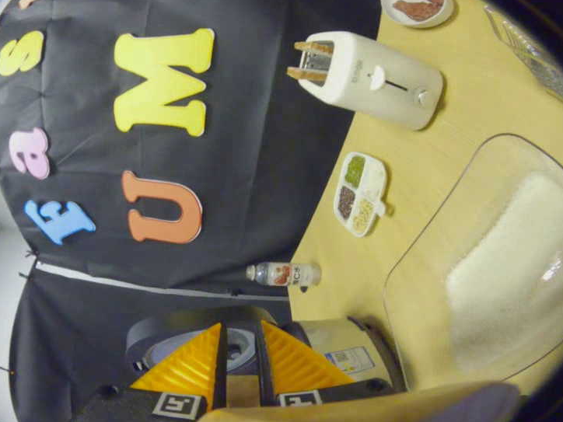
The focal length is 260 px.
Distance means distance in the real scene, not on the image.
Query: Based on this photo, what's the distance between the spot at pixel [50, 234] and the spot at pixel [213, 137]? Reply in plain English.
Result: My estimate is 0.832 meters.
Query: How far does the spot at pixel [183, 228] lie from the point of view of this shot? Reply in plain English.
Result: I'd say 0.792 meters.
Query: Tell me which of the spot at pixel [50, 234] and the spot at pixel [377, 166] is more distant from the lens. Reply in plain English.
Result: It's the spot at pixel [50, 234].
